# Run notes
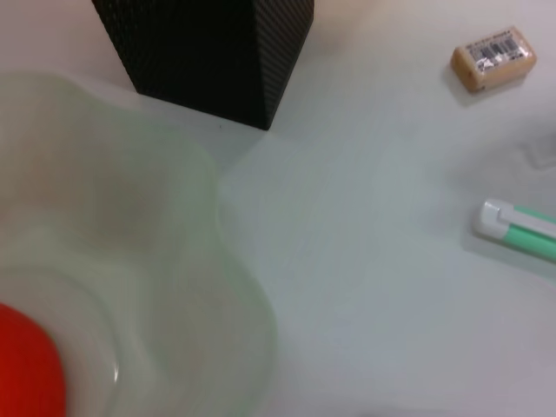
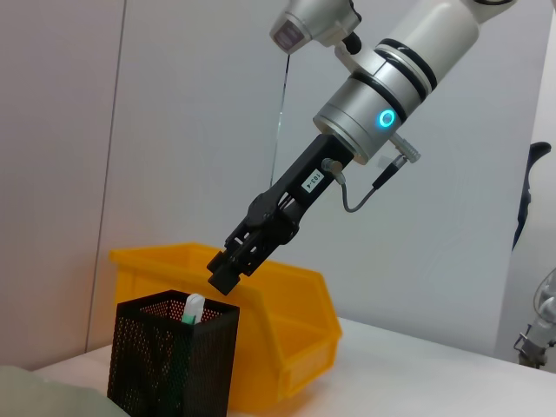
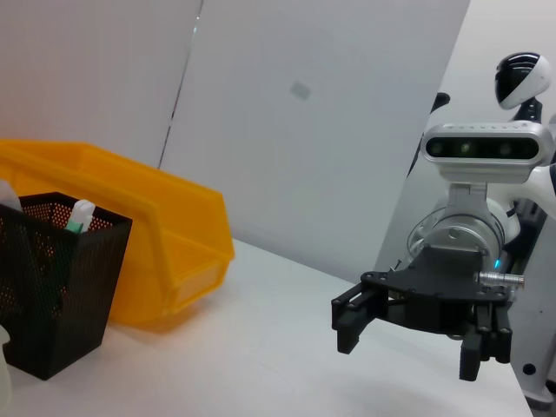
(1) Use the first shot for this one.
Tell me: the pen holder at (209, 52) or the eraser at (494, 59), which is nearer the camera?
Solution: The pen holder, by the look of it.
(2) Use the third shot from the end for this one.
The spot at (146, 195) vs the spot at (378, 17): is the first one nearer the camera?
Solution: yes
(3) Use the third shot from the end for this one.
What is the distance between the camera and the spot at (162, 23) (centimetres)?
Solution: I'd estimate 20.7 centimeters.
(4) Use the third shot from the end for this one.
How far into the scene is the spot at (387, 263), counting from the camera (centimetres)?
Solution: 23.4 centimeters from the camera.
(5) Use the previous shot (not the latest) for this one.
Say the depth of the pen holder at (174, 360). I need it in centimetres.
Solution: Estimated at 38.9 centimeters.
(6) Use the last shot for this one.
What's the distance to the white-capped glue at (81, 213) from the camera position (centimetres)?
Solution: 35.0 centimeters, roughly.
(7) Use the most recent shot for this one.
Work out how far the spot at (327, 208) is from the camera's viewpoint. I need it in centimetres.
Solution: Approximately 88.2 centimeters.
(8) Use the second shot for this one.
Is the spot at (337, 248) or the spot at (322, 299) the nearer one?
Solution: Should be the spot at (322, 299).
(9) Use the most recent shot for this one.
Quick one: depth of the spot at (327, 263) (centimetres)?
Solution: The depth is 89.3 centimeters.
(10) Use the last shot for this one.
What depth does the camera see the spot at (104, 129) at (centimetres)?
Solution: It's about 73.4 centimeters away.
